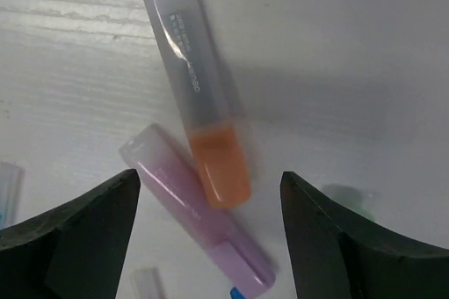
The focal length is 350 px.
1. whats the distance gripper tips -> the red pen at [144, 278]
A rough figure will do. Use a full sentence.
Distance from the claw tips to the red pen is estimated at 104 millimeters.
2. Determine whether the purple highlighter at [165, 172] is within 20 millimeters of the end-effector fingertips. Answer yes or no.
no
